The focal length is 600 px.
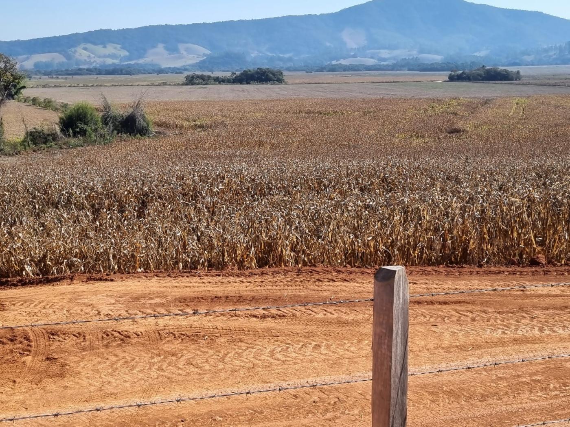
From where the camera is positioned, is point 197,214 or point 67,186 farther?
point 67,186

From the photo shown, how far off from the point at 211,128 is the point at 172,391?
115 ft

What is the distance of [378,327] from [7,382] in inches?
150

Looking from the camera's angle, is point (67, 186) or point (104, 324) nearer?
point (104, 324)

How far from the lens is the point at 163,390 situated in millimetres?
5016

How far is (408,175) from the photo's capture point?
15.5 meters

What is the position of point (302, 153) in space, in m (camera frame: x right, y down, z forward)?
(0.77, -2.67, 26.75)

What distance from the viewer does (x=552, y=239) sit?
8.98 metres

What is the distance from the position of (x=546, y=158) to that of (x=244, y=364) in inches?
733

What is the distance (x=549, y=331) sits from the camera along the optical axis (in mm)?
6102

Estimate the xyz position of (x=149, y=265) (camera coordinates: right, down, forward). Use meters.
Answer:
(-1.94, 0.74, 8.57)

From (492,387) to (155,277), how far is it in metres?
4.54

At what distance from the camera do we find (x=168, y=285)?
7566mm

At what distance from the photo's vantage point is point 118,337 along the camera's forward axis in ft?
19.6

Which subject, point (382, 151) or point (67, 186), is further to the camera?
point (382, 151)

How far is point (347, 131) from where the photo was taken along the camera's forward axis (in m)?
35.5

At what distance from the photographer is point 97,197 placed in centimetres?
1375

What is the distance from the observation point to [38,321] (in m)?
6.48

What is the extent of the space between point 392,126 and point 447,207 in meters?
28.9

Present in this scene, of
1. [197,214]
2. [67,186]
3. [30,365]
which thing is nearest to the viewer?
[30,365]

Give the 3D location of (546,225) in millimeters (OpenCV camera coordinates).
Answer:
(4111, 195, 9461)

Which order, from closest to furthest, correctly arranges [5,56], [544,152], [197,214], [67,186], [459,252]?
[459,252] → [197,214] → [67,186] → [544,152] → [5,56]

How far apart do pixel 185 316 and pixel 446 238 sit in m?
4.32
